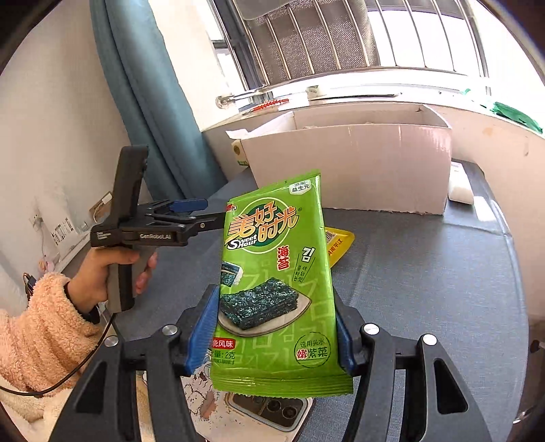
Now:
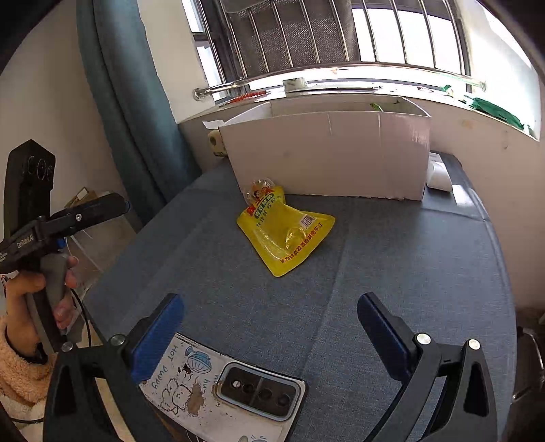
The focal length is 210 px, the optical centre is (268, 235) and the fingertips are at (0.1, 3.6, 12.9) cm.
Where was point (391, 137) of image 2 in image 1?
[413, 150]
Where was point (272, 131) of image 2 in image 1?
[295, 144]
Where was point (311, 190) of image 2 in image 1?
[332, 203]
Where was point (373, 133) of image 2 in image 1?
[394, 146]
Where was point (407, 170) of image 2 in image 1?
[429, 183]
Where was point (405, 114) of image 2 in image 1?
[426, 126]
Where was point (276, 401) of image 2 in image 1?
[283, 412]
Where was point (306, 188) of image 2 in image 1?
[327, 201]
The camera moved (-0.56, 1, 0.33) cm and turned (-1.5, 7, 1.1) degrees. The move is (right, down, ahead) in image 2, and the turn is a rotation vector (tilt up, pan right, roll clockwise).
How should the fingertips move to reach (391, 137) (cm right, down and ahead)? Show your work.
In image 1: (413, 150)
Lens distortion: too large to triangulate
Depth by eye ≈ 19.3 cm
Right of the camera ≈ 14.3 cm
Down from the camera ≈ -11.3 cm
From the fingertips = (right, down, depth) − fingertips = (14.3, -11.3, 19.3) − (0.1, 3.6, 12.9) = (14.2, -14.9, 6.4) cm
If I closed now, would that point be between the fingertips? no
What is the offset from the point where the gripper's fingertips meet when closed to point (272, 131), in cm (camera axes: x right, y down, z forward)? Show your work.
In image 1: (295, 144)
Lens distortion: small
With the camera's turn undone = (295, 144) rotated by (1.5, -7, -1.1) degrees = (268, 138)
Shift in y = 138 − 131 = 7 px, too small to triangulate
Depth by eye ≈ 24.4 cm
Right of the camera ≈ 0.5 cm
Down from the camera ≈ -13.2 cm
From the fingertips = (right, down, depth) − fingertips = (0.5, -13.2, 24.4) − (0.1, 3.6, 12.9) = (0.4, -16.8, 11.5) cm
If I closed now, would that point be between the fingertips? no
